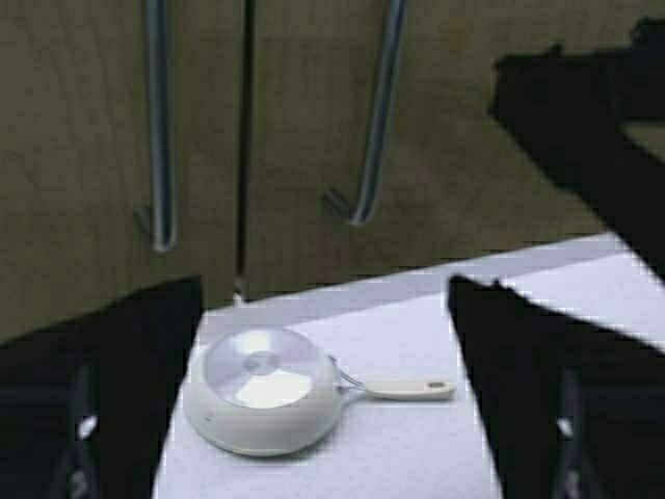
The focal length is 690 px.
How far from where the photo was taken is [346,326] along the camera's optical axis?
0.758m

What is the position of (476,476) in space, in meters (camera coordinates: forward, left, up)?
(0.607, -0.126, -0.184)

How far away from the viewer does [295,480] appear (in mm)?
580

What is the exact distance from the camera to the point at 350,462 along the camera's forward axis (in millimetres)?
604

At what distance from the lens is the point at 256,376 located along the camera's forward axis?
619 mm

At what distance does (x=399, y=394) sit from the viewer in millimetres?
673

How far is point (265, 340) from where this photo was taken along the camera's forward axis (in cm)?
66.0

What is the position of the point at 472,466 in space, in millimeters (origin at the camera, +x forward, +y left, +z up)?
(616, -124, -178)

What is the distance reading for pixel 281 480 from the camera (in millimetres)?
578

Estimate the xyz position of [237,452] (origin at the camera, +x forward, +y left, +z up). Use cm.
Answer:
(59.5, 8.4, -16.0)

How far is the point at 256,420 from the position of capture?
1.918 feet

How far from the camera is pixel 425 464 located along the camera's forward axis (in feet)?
2.009
